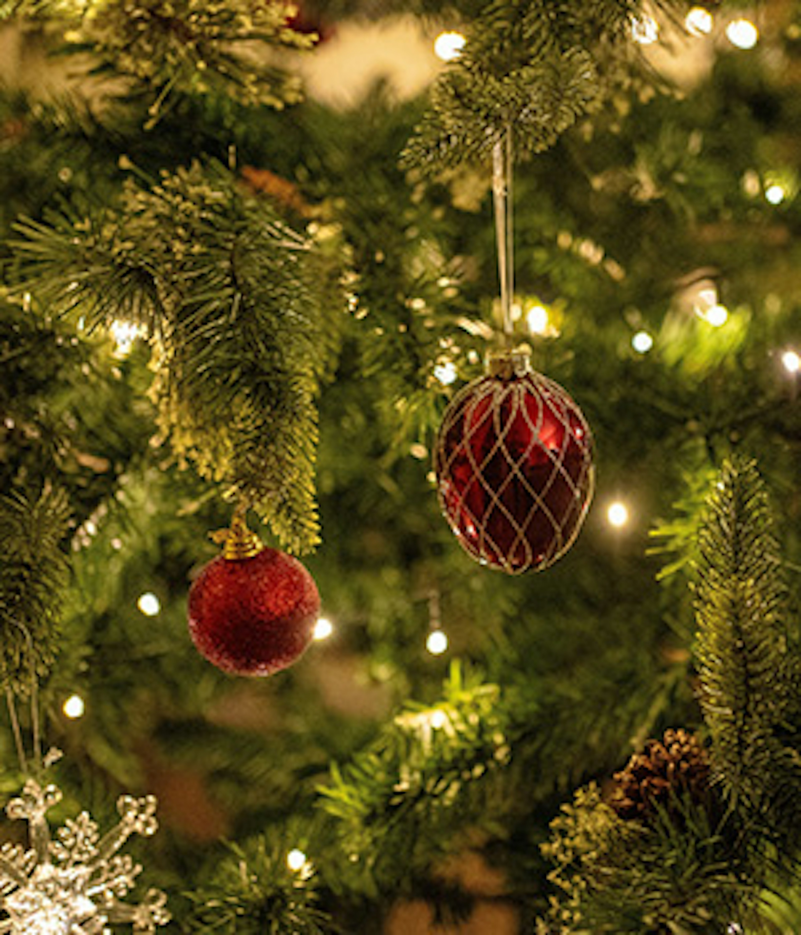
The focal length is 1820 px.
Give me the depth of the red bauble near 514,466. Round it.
Approx. 29 in.

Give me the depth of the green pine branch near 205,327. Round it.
Approx. 29 in.

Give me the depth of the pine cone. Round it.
Approx. 34 in.

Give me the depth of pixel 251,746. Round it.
Approx. 44 in.

